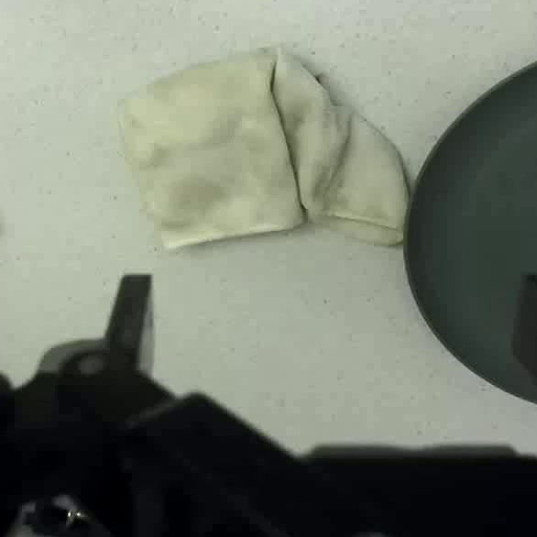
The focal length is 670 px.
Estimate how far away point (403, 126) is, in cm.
45.2
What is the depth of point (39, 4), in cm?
48.9
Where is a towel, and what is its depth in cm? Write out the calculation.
Position in the image: (248, 152)
Endpoints: (124, 150), (393, 146)
Apparent span = √((393 - 124)² + (150 - 146)²) = 269 px
Real span ≈ 18.6 cm
Depth = focal length × real span / apparent span = 670 × 18.6 / 269 = 46.3 cm
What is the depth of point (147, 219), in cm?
53.7
